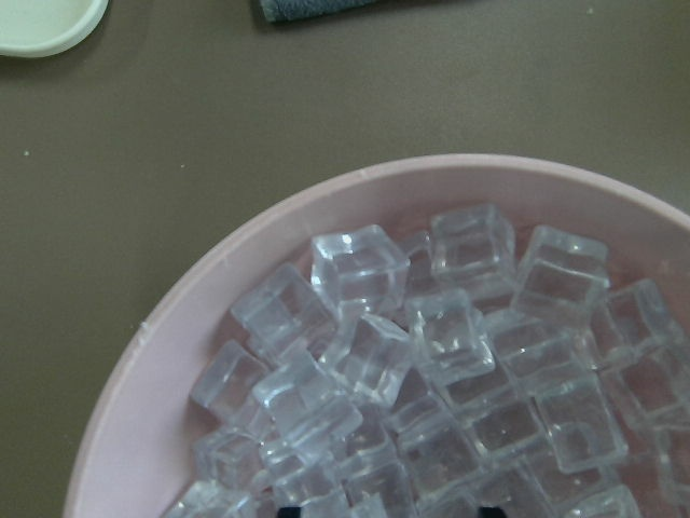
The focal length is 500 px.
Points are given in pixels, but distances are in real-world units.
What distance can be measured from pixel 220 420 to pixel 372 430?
0.05 m

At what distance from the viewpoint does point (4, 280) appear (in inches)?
8.96

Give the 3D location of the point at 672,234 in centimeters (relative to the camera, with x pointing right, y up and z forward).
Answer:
(8.7, 0.6, 13.3)

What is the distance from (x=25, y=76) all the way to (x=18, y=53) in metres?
0.01

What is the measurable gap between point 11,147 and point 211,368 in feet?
0.54

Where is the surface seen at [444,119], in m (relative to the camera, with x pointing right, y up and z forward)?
(0.046, 0.065, 0.235)

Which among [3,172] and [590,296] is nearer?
[590,296]

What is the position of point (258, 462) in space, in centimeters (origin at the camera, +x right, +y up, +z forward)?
(-2.8, -6.5, 15.9)

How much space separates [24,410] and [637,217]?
0.25m

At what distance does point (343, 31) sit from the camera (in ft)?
0.80

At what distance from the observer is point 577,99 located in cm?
23.6

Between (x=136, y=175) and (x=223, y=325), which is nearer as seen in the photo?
(x=223, y=325)

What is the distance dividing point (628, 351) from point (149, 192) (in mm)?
205

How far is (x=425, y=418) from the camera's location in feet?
0.55

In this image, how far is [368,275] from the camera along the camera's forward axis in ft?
0.51

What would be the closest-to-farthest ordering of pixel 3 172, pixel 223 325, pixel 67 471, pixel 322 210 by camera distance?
pixel 322 210, pixel 223 325, pixel 67 471, pixel 3 172

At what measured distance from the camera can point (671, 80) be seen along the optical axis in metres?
0.24

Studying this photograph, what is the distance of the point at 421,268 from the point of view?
158 millimetres

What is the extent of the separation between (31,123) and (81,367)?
0.12 metres

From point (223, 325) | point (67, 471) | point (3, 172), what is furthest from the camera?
point (3, 172)

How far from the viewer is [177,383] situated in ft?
0.49

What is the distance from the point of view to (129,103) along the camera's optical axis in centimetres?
23.9
